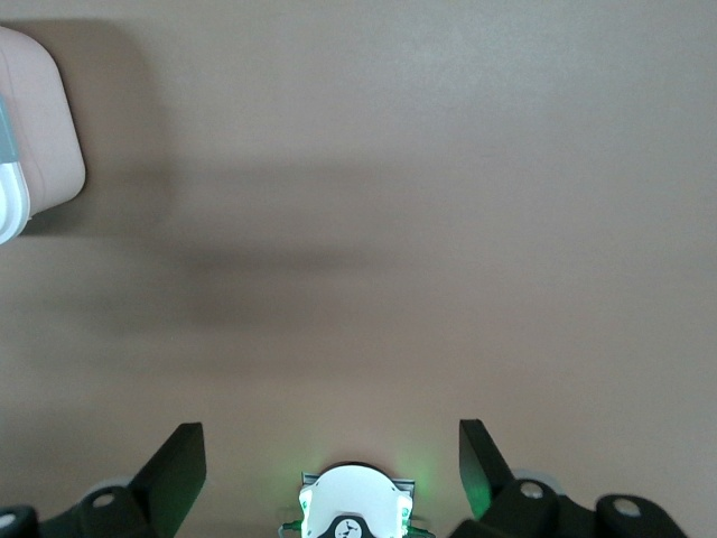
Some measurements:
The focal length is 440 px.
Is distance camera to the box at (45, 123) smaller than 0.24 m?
nope
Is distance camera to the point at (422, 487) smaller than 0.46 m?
nope
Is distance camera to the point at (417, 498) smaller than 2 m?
yep
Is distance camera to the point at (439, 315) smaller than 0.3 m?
nope
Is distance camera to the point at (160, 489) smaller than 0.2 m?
yep
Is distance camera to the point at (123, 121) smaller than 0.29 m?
nope
